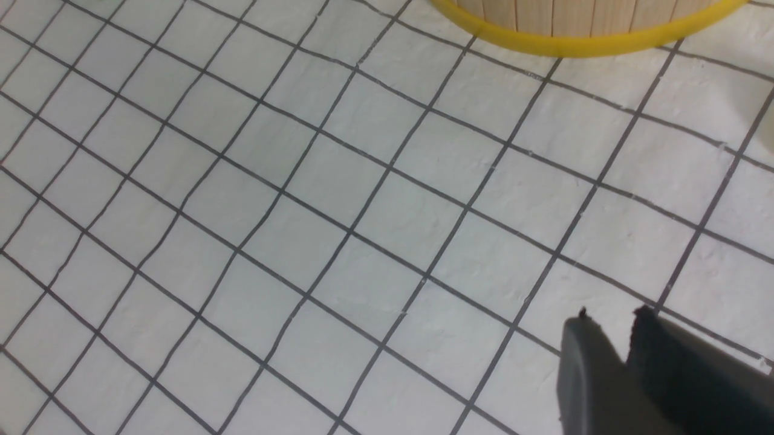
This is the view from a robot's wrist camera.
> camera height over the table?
The camera is at 0.261 m.
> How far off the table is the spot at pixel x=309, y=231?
It's 0.000 m up.
